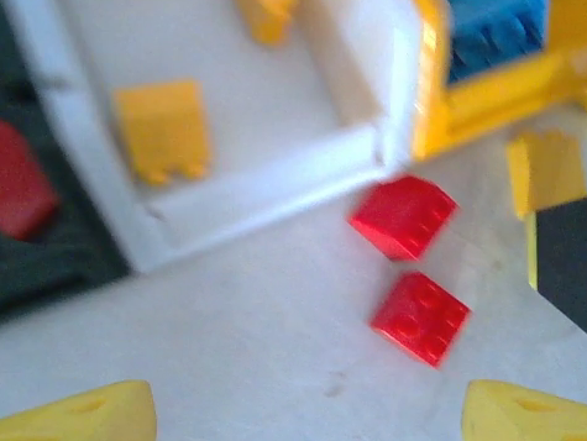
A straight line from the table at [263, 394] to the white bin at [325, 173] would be 4.0 inches long.
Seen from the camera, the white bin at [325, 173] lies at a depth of 7.6 inches.
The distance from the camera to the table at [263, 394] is 8.5 inches.
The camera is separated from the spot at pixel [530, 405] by 3.0 inches.
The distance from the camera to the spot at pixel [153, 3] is 8.9 inches.
